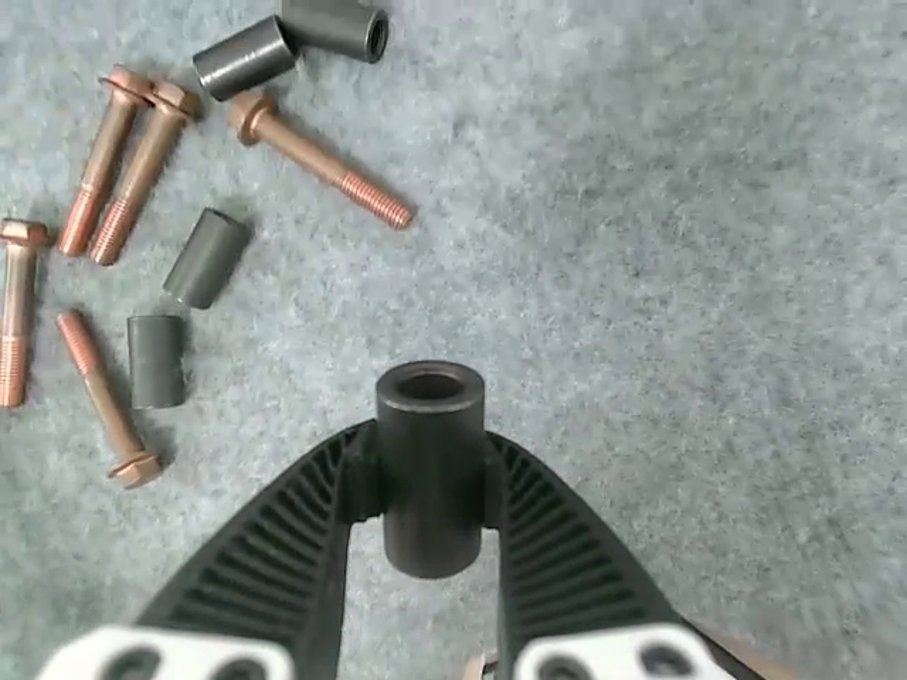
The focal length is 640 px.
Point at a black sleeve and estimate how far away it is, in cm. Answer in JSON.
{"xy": [428, 417], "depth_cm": 11.2}
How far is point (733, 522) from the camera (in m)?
0.219
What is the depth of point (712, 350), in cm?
21.9
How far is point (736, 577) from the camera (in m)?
0.218
